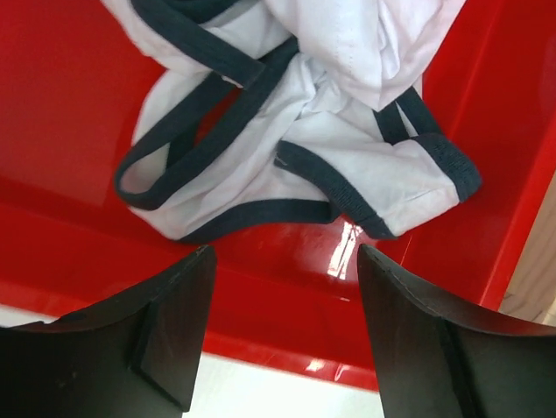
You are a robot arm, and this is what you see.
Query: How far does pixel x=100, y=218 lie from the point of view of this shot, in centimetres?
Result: Around 21.9 cm
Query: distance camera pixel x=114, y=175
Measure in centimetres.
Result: Around 21.6 cm
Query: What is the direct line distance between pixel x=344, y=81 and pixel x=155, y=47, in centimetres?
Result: Around 10.5 cm
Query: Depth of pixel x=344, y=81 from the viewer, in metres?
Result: Around 0.169 m
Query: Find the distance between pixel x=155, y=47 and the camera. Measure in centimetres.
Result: Around 18.8 cm
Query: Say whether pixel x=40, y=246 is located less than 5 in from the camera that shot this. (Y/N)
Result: N
